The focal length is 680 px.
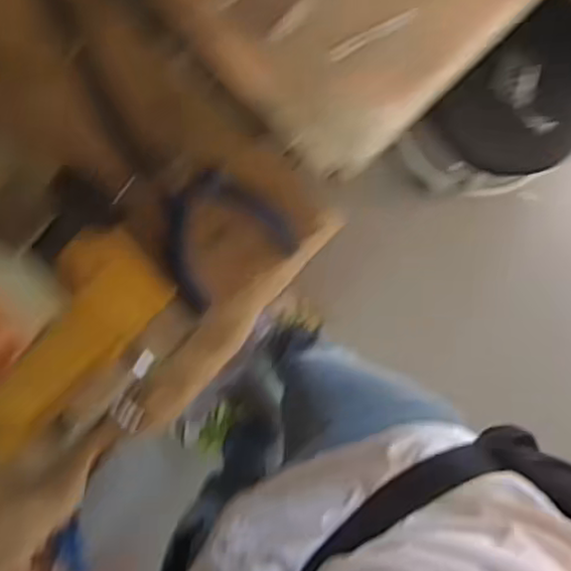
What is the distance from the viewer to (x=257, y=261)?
1.742ft

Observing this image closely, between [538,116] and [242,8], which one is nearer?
[242,8]

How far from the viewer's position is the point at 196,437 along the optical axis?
3.950 feet

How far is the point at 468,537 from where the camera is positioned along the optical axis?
36.2 cm

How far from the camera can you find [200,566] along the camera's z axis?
443mm

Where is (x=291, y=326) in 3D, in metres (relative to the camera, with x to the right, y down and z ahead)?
(0.010, 0.072, 1.194)

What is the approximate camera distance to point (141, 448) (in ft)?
3.97

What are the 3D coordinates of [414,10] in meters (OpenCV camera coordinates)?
(0.074, -0.157, 0.403)

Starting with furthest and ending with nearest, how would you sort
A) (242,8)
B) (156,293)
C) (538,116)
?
(538,116) > (156,293) > (242,8)

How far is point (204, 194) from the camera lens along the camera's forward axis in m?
0.52

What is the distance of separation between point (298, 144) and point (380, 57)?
0.07 meters

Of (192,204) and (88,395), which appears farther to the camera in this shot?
(192,204)

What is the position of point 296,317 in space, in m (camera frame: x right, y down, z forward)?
(0.019, 0.057, 1.202)

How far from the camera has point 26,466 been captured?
0.47m

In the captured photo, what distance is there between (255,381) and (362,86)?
92.8 centimetres

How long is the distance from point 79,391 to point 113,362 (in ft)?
0.10

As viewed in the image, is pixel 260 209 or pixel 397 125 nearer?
pixel 397 125

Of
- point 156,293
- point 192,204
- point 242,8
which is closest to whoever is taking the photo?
point 242,8

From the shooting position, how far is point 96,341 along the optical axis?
44.3cm

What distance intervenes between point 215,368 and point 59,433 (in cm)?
13.1

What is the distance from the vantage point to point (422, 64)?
40.7 centimetres

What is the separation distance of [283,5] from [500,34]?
131mm

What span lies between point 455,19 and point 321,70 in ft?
0.28
